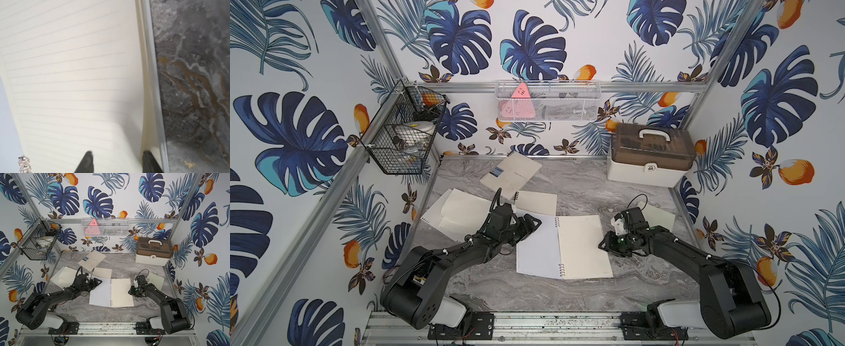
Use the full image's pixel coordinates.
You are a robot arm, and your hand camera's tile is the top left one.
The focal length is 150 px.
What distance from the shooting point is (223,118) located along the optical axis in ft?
0.290

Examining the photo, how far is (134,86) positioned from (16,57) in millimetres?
133

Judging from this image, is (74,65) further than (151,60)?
Yes

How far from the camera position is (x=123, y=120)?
0.123 m

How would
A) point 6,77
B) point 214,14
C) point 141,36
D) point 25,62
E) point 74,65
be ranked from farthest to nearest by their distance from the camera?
point 6,77 → point 25,62 → point 74,65 → point 141,36 → point 214,14

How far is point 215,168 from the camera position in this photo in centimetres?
9.9

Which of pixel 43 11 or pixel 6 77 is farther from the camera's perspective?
pixel 6 77

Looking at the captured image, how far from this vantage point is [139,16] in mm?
94

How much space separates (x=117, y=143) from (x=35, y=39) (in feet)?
0.377

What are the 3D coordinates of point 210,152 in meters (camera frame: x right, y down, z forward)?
(0.061, 0.039, 0.098)

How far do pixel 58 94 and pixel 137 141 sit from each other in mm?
83

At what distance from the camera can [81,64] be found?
0.404 ft

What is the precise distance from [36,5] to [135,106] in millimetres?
116

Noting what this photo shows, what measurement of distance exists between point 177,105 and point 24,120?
17.4 centimetres

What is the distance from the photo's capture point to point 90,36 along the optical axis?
4.39 inches

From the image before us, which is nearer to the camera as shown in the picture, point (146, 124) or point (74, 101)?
point (146, 124)

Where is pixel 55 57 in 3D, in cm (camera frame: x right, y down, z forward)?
(-5.3, -2.5, 13.4)

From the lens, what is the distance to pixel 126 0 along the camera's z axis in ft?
0.308

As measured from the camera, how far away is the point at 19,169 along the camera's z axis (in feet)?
0.720

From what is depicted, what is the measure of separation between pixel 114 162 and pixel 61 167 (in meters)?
0.071

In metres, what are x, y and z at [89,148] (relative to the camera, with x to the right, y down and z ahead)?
(-0.024, 0.053, 0.148)

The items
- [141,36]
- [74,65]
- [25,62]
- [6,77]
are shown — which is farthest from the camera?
[6,77]

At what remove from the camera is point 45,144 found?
0.586 ft
